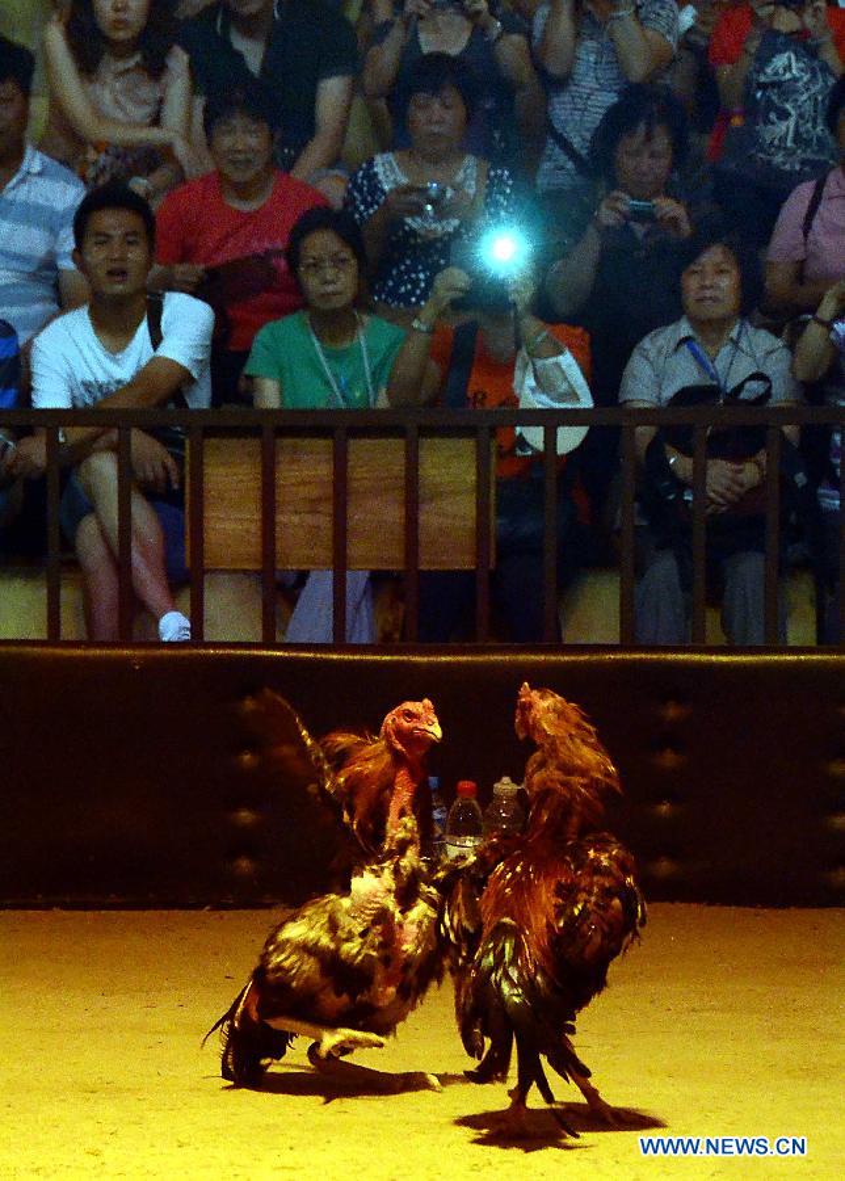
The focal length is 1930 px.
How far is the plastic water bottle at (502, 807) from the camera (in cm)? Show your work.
Edges: (503, 776), (506, 833)
True size ≈ 14.9 cm
Apparent size = √((506 − 503)² + (833 − 776)²) = 57 px
Depth = focal length × true size ÷ apparent size = 1930 × 14.9 ÷ 57 = 504.5 cm
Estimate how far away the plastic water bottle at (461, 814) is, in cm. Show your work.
Edges: (470, 780), (461, 856)
True size ≈ 20.5 cm
Apparent size = √((470 − 461)² + (856 − 780)²) = 77 px
Depth = focal length × true size ÷ apparent size = 1930 × 20.5 ÷ 77 = 513.8 cm
